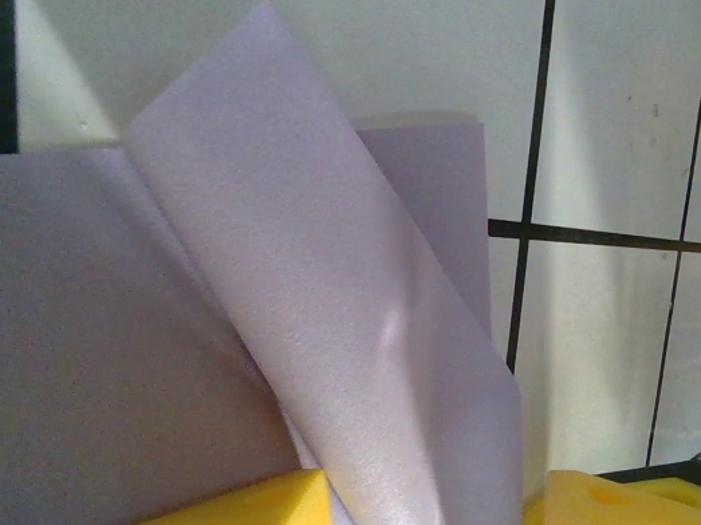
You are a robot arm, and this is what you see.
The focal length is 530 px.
Question: where's the lavender paper at (337, 312) from the tool tip, lateral vertical and depth
Round it.
Answer: 0.02 metres to the left, 0.03 metres up, 0.01 metres forward

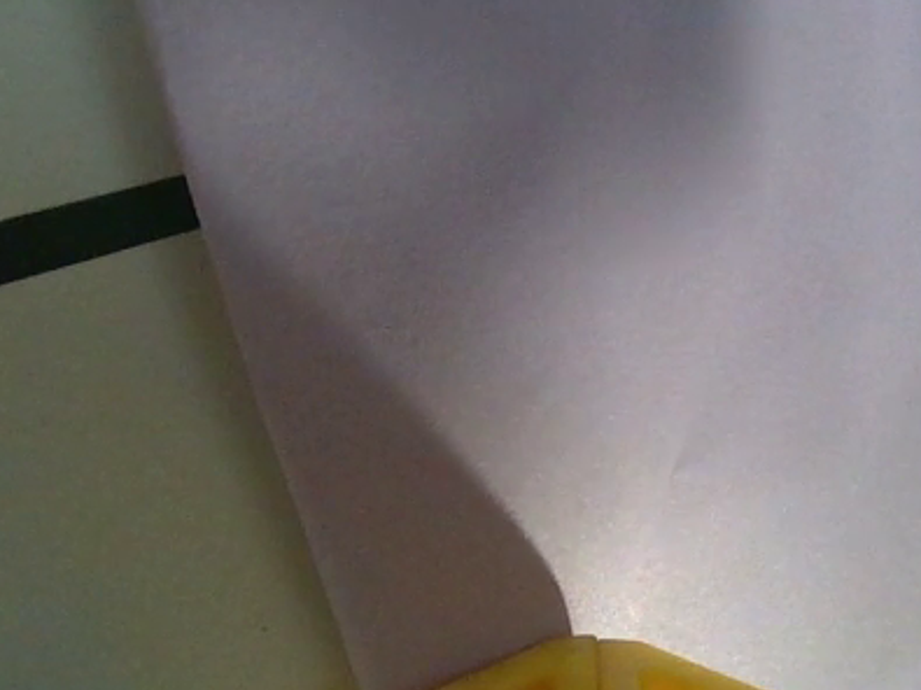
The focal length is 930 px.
Question: where's the paper at (602, 203) from the tool tip, lateral vertical and depth
Round it.
Answer: 0.00 metres to the right, 0.04 metres up, 0.02 metres forward

